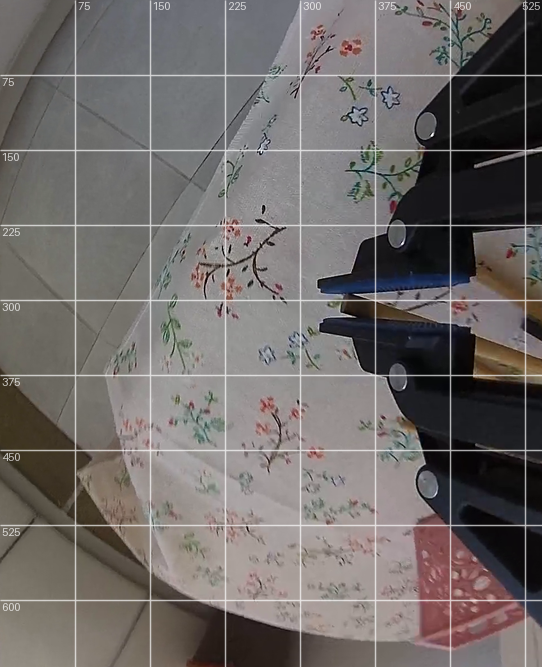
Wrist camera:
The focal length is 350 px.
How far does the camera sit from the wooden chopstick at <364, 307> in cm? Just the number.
12.7
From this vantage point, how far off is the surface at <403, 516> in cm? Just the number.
22.0
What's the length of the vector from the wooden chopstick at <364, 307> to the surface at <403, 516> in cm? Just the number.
18.7
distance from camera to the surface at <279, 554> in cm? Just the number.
26.2
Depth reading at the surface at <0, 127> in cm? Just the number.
37.0
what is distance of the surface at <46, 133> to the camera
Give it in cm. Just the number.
39.4
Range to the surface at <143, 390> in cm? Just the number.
21.0
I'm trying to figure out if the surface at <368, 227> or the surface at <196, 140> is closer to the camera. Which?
surface at <368, 227>
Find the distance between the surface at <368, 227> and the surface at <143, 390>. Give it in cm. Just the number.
16.4
